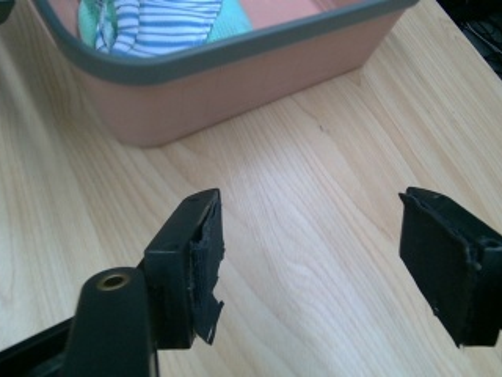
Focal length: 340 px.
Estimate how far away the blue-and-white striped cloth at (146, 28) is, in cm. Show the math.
True size ~ 7.8 cm
Endpoints: (98, 28), (210, 28)
Size in the image = 210 - 98 = 112 px
Depth = focal length * true size / size in the image = 340 * 7.8 / 112 = 23.7 cm
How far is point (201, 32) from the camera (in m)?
0.253
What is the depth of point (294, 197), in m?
0.249
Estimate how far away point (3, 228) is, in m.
0.191
